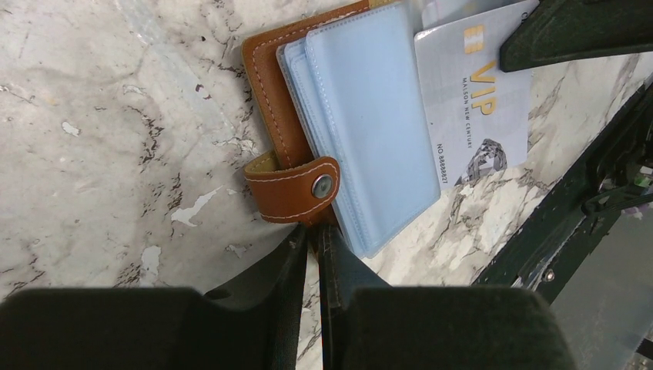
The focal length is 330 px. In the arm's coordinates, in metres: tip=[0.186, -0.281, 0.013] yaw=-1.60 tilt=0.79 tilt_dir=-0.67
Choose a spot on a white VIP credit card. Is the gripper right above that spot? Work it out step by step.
White VIP credit card: pixel (473, 101)
Spot straight below the gripper: (308, 227)
Offset right in the picture ≈ 0.084 m
Offset up in the picture ≈ 0.055 m
Picture right, in the arm's axes = (cos(yaw), sin(yaw)) = (cos(-1.60), sin(-1.60)) = (-0.029, -1.000)
Picture up, in the arm's axes = (-sin(yaw), cos(yaw)) = (1.000, -0.029)
Move = offset right * picture right + offset up * picture up = 0.084 * (-0.029, -1.000) + 0.055 * (1.000, -0.029) = (0.053, -0.086) m
Goal = tip + move = (0.186, -0.281) + (0.053, -0.086) = (0.239, -0.367) m
Distance to move = sqrt(0.053^2 + (-0.086)^2) = 0.101 m
Lined up (within 0.02 m)? 0.101 >= 0.02, so no
